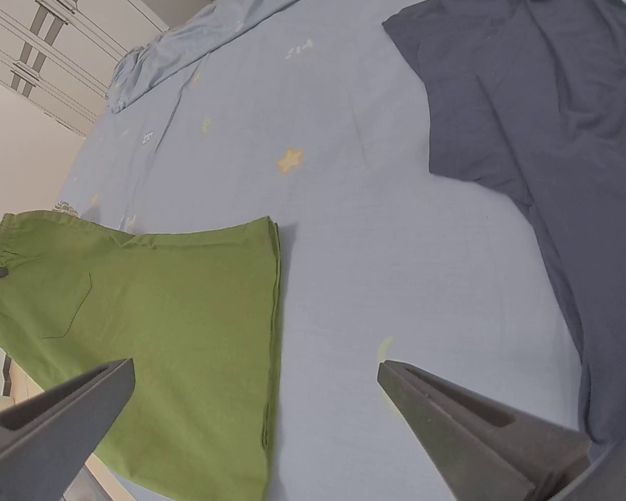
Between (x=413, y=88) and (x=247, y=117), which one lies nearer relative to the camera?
(x=413, y=88)

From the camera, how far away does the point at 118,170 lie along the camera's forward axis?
530 mm

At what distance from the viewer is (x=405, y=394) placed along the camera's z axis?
8.4 cm

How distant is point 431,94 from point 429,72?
0.109ft

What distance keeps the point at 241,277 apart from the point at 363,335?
126 mm

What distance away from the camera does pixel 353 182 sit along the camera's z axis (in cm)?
24.6

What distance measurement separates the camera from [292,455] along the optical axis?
17.8 cm

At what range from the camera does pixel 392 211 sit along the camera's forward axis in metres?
0.221

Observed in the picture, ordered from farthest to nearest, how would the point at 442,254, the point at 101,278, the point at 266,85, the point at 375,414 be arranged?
1. the point at 266,85
2. the point at 101,278
3. the point at 442,254
4. the point at 375,414

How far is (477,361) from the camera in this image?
0.160 meters

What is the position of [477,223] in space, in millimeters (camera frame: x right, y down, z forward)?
(124, -19, 189)

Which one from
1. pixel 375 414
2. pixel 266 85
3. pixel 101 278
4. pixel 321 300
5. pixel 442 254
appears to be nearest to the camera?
pixel 375 414

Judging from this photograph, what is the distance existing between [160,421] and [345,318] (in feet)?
0.700

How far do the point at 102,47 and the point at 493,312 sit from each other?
188.5cm

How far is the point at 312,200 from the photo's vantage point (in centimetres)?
25.8

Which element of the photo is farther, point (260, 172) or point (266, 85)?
point (266, 85)

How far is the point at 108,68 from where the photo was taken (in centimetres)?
107.5

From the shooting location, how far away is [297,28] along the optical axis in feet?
1.318

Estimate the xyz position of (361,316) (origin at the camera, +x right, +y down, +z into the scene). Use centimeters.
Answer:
(3.7, 5.0, 20.2)

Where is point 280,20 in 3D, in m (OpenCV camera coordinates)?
(-0.044, -0.485, 0.449)

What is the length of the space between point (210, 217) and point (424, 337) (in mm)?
264

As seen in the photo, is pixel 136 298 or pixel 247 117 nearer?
pixel 136 298

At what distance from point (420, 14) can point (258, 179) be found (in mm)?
316
